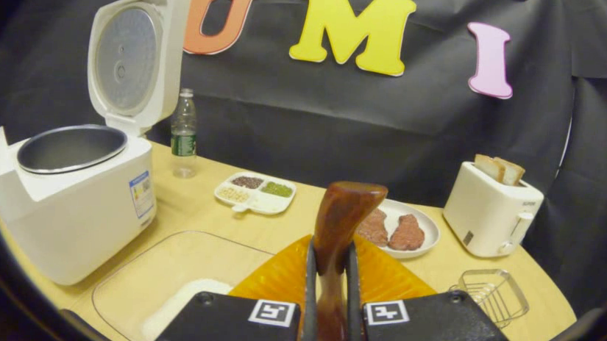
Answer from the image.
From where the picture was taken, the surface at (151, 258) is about 10.2 in away.
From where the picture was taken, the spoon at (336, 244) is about 4.5 in away.
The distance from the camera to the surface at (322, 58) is 24.3 in.
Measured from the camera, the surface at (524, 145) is 21.9 in away.
